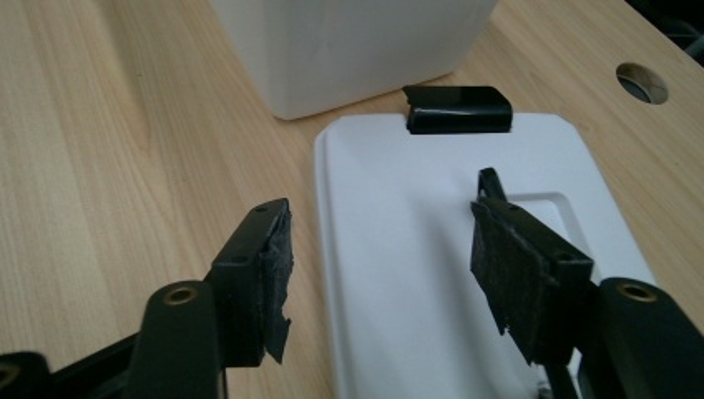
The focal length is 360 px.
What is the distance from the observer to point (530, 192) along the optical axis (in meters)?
0.21

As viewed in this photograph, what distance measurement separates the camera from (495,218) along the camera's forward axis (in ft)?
0.29

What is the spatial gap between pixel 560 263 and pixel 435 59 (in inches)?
8.24

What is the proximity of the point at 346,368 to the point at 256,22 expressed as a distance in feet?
0.57

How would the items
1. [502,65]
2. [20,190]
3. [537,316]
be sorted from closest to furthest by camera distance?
[537,316], [20,190], [502,65]

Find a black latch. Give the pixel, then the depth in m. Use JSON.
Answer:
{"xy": [455, 108], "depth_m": 0.215}

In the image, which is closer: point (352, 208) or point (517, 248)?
point (517, 248)

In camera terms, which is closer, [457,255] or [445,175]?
[457,255]

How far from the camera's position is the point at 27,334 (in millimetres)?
161

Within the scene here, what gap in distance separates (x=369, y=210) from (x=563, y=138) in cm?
14.7

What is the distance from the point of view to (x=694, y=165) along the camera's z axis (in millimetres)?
290

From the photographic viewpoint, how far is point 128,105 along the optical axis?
0.726 feet

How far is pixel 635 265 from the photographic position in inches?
8.06

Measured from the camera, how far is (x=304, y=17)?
170 millimetres

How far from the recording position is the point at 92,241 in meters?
0.18

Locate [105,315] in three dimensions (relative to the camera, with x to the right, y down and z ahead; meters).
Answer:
(-0.116, 0.055, 0.169)

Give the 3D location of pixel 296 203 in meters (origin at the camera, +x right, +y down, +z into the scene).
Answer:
(-0.032, 0.003, 0.212)

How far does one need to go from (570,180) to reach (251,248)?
8.55 inches
